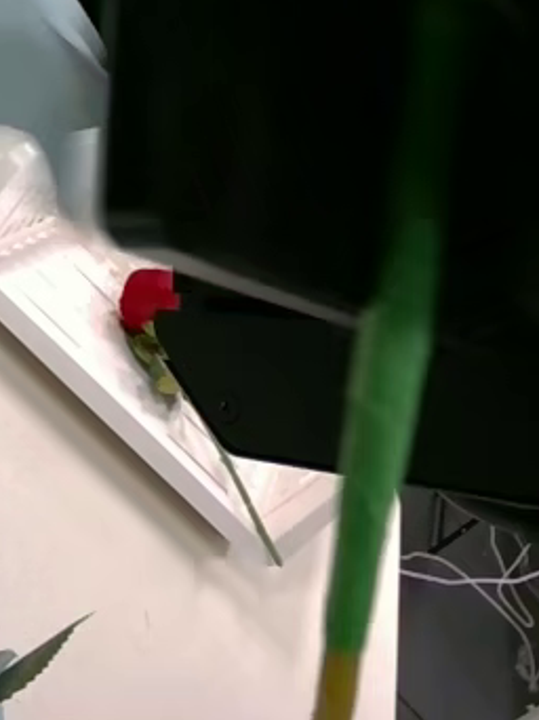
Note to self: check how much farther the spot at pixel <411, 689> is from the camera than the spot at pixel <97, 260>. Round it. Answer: 155cm
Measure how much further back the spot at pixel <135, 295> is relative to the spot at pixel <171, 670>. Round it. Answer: 21cm
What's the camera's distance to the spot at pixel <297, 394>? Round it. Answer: 11cm
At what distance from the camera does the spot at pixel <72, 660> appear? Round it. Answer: 48cm
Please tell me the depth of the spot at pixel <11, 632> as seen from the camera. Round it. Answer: 46cm
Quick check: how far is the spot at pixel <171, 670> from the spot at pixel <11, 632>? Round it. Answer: 12cm
